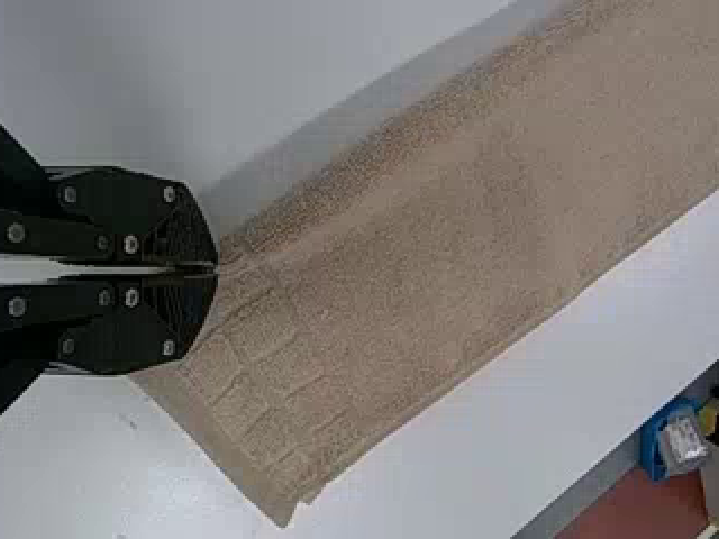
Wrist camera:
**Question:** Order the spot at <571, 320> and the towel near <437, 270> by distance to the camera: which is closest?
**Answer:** The towel near <437, 270>

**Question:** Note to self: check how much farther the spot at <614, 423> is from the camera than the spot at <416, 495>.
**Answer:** 59 millimetres

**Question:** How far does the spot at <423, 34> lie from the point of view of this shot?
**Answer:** 235 millimetres

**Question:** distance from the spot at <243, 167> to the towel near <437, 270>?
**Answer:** 114 millimetres

